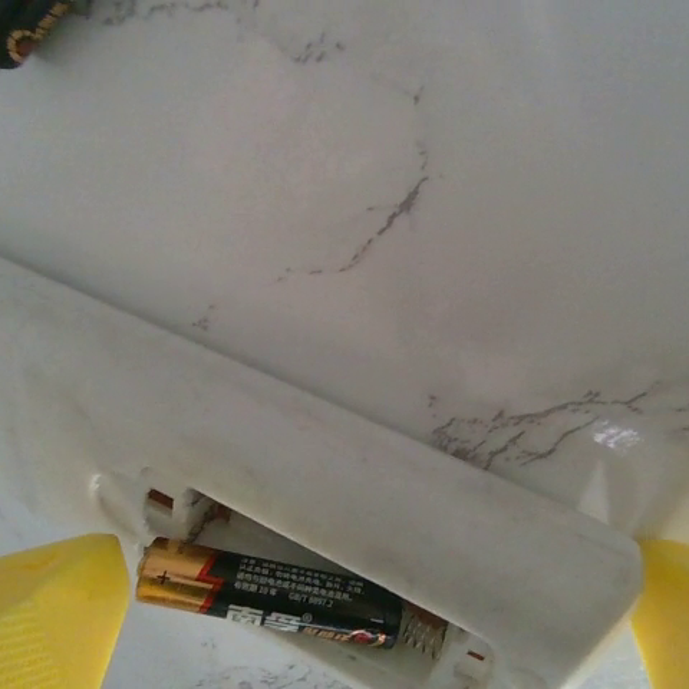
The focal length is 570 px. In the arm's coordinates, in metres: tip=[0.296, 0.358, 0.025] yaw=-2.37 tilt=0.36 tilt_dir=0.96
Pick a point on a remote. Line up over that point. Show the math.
Remote: pixel (346, 460)
Where the gripper would land: (376, 567)
Error right in the picture ≈ -0.005 m
Error up in the picture ≈ 0.023 m
Picture right, in the arm's axes = (cos(yaw), sin(yaw)) = (cos(-2.37), sin(-2.37)) = (-0.717, -0.697)
Picture up, in the arm's axes = (-sin(yaw), cos(yaw)) = (0.697, -0.717)
Move = error right × picture right + error up × picture up = -0.005 × (-0.717, -0.697) + 0.023 × (0.697, -0.717) = (0.020, -0.013) m
New position = tip + move = (0.296, 0.358) + (0.020, -0.013) = (0.316, 0.345) m
Distance to move = √(0.020² + (-0.013)²) = 0.024 m
Lined up already (within 0.02 m)? 0.024 ≥ 0.02, so no
